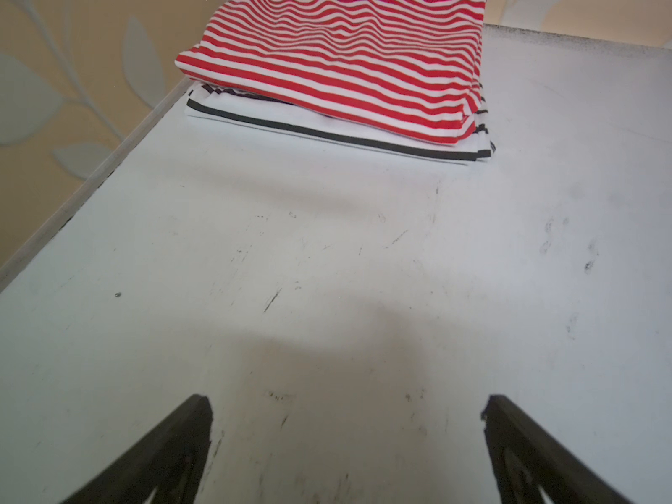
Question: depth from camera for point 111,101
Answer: approximately 271 millimetres

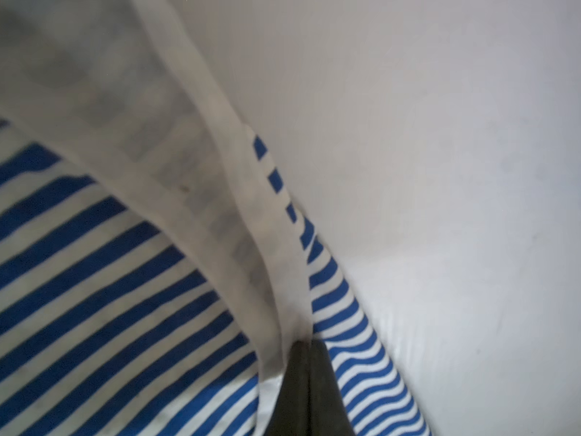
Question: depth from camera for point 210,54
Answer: approximately 70 millimetres

